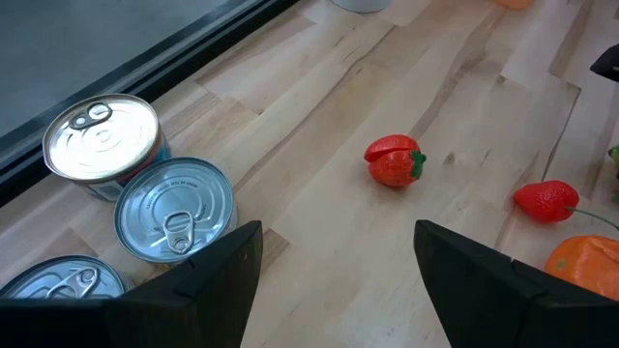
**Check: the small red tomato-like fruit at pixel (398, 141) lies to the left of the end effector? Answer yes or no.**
No.

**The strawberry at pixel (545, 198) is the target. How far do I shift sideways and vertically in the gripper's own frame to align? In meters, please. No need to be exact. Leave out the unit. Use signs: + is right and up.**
+0.18, -0.05

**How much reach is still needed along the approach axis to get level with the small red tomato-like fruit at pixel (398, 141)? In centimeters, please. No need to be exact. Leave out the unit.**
16

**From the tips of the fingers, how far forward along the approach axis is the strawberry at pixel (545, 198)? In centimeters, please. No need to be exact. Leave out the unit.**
14

